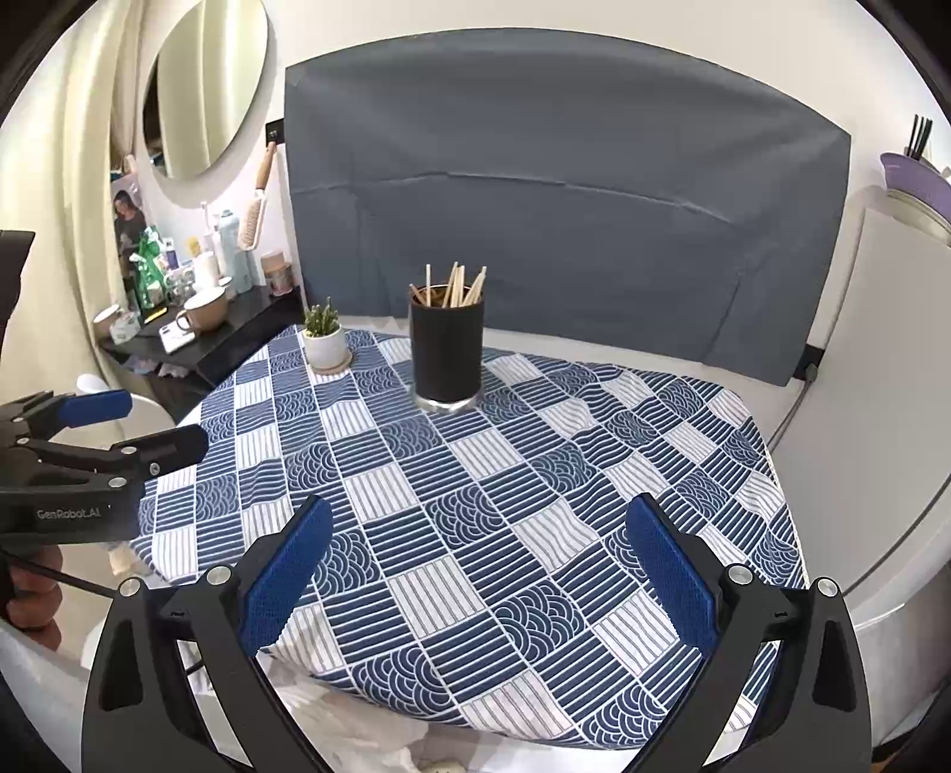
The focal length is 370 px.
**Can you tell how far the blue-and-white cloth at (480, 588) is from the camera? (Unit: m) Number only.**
0.329

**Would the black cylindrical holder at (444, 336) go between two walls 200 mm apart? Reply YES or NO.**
YES

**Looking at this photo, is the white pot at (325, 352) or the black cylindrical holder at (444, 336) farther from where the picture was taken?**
white pot

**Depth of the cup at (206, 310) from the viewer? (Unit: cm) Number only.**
59.6

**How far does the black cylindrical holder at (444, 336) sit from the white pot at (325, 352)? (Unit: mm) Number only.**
245

